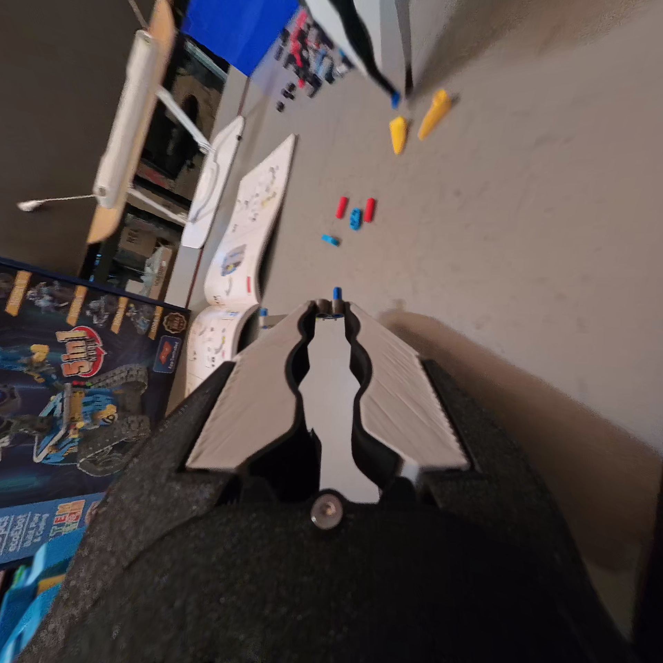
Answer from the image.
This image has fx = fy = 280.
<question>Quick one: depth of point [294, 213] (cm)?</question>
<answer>26.3</answer>
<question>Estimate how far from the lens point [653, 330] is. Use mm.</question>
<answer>84</answer>
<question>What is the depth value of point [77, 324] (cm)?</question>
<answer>33.2</answer>
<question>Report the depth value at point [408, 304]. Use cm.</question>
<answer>15.0</answer>
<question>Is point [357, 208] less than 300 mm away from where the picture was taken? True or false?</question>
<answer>True</answer>
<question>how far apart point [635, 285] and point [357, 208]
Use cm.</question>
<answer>15.4</answer>
